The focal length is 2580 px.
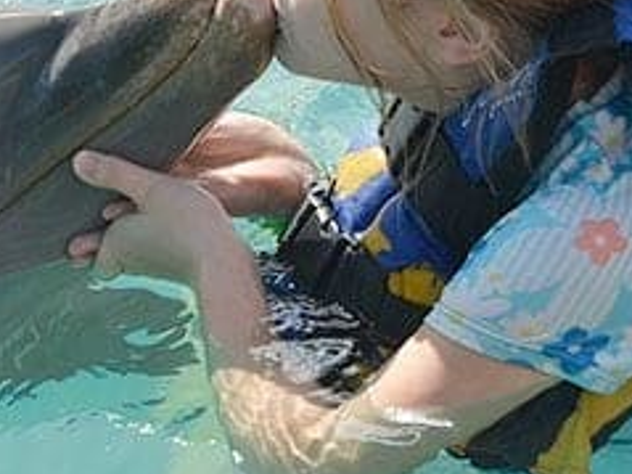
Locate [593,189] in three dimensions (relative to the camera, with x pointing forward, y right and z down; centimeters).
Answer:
(453, 48, -8)

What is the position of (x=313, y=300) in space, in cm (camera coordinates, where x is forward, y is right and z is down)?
(531, -1, 13)

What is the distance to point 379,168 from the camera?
5.34m

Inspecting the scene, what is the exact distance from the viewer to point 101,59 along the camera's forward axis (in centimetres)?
499

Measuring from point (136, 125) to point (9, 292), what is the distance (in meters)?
0.51

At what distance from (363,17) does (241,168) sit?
3.16 feet

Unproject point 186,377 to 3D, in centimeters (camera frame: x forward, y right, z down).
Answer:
(564, -28, 31)

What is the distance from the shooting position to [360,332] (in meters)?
5.22

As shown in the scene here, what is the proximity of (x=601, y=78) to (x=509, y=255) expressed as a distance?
14.5 inches

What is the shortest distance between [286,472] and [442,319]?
58cm

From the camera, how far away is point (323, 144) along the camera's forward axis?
697cm

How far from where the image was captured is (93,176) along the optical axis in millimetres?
5070

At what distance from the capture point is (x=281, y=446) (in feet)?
16.3

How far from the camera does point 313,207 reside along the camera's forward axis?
17.8ft

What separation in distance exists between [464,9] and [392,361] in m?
0.66

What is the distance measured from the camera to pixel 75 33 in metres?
5.05

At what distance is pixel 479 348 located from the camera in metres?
4.59

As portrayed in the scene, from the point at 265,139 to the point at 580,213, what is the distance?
1341 mm
